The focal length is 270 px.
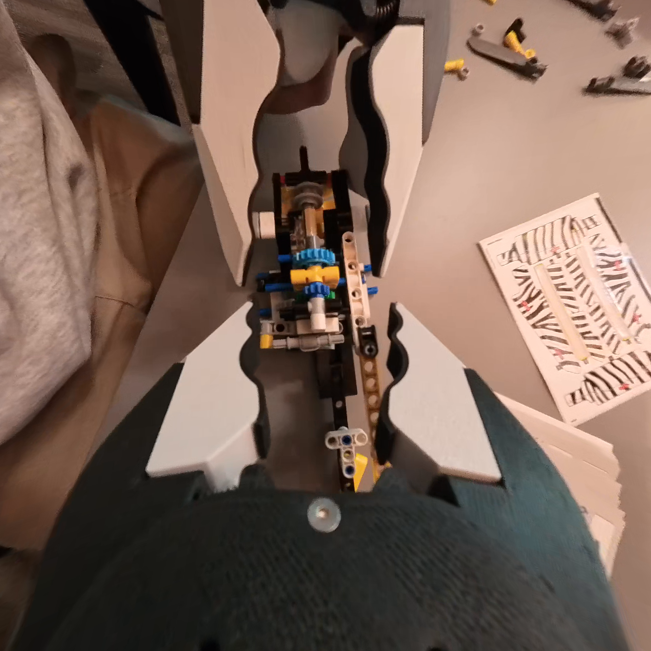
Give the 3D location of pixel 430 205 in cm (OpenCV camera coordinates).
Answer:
(7.7, -8.9, 20.2)

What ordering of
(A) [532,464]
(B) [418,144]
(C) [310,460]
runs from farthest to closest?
1. (C) [310,460]
2. (B) [418,144]
3. (A) [532,464]

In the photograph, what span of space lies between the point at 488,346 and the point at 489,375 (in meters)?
0.021

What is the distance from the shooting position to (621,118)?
0.216 meters

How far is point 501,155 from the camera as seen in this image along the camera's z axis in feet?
0.683

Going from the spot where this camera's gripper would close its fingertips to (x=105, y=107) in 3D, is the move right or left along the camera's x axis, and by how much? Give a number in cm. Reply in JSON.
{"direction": "left", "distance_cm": 19.2}

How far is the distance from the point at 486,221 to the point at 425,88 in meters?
0.118

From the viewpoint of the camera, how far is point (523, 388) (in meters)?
0.192

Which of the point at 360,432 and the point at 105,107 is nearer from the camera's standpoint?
the point at 360,432

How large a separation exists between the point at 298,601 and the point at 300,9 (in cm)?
17.8

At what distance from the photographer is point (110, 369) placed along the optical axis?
211mm

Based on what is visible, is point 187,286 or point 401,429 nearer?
point 401,429

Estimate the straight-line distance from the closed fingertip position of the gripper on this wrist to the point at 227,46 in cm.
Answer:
10.5

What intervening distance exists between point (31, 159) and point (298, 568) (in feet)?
0.743

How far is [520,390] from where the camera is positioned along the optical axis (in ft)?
0.630

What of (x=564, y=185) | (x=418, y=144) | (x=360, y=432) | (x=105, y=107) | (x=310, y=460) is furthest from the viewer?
(x=105, y=107)

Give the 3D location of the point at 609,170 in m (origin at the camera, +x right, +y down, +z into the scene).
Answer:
(0.219, -0.120, 0.211)

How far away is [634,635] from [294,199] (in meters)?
0.351

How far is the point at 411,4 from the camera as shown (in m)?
0.102

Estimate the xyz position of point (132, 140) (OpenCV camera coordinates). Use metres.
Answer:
(-0.165, -0.158, 0.233)

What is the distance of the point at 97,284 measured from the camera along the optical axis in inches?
8.08

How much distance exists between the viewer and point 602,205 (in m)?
0.208

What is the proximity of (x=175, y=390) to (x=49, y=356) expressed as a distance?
0.136 metres

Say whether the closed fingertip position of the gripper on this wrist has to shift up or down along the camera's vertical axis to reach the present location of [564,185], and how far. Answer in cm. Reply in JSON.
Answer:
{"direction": "up", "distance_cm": 9.2}

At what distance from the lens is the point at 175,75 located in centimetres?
91.9

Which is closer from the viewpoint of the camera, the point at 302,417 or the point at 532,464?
the point at 532,464

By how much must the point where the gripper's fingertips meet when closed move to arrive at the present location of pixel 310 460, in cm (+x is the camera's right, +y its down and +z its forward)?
(-1.0, 10.4, 2.7)
